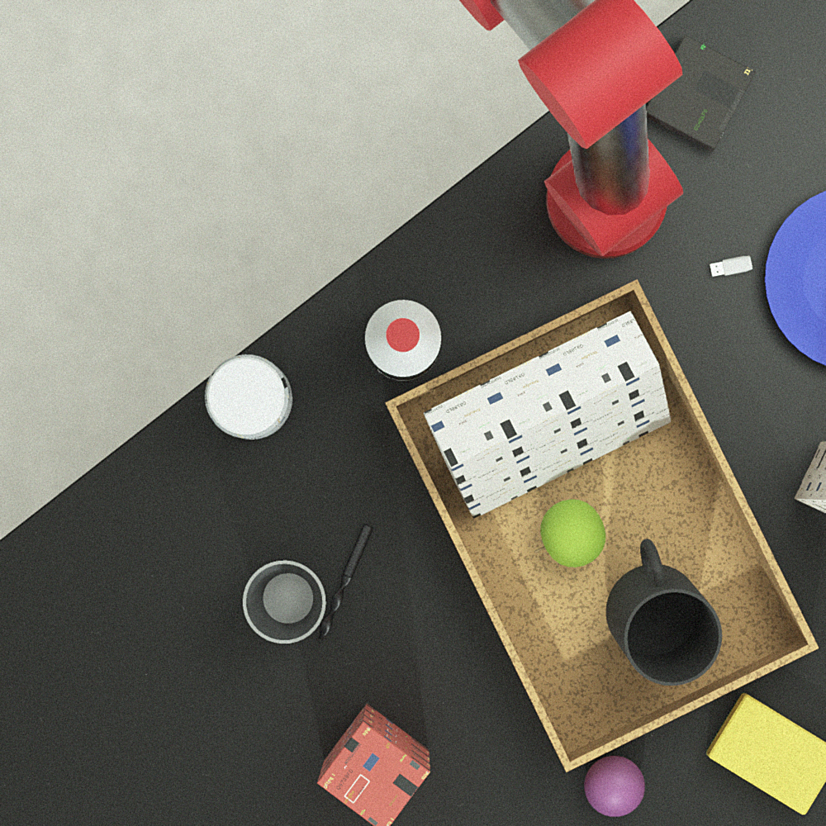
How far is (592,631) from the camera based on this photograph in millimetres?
2850

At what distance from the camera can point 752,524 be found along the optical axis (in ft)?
9.12

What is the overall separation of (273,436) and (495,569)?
245 mm

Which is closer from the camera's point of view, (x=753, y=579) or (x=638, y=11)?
(x=638, y=11)

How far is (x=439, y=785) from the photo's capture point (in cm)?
284.9

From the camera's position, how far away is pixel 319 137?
3806 millimetres

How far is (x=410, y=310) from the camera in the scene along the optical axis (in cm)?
270.9

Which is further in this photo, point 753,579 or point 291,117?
point 291,117

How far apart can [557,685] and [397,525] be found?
21.5 cm

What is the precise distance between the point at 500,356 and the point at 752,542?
0.968 ft

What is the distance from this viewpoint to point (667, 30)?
2865 mm

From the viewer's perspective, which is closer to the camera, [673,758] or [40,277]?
[673,758]

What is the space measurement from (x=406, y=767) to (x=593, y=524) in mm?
314

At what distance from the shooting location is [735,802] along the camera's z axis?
2.85 m

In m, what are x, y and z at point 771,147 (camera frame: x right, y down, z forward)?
(0.341, -0.253, 2.863)

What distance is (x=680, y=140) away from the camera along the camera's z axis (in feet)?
9.39

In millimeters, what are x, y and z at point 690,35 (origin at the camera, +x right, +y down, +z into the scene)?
(265, -360, 2865)

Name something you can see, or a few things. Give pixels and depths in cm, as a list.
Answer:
- cup (284,601): 284.9 cm
